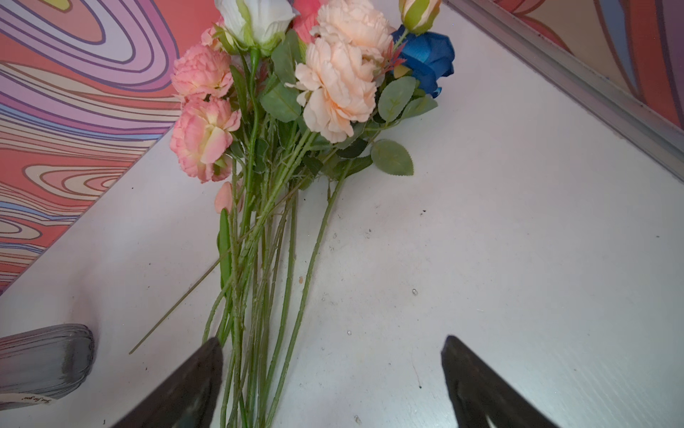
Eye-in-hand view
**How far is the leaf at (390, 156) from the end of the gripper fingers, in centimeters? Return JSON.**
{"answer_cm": 21.8}

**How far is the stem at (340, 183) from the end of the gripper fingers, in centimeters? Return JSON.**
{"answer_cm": 18.7}

